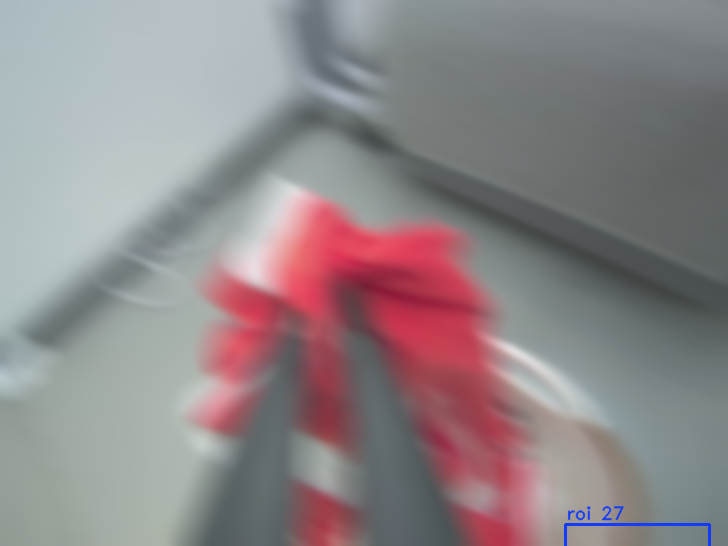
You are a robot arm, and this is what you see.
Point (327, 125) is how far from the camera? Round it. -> Approximately 30 in
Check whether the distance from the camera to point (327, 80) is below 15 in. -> No
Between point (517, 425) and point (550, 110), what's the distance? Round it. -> Approximately 12 in
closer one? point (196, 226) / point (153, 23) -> Point (153, 23)
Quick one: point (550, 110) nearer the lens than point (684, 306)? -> Yes
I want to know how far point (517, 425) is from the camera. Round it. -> Approximately 14 in
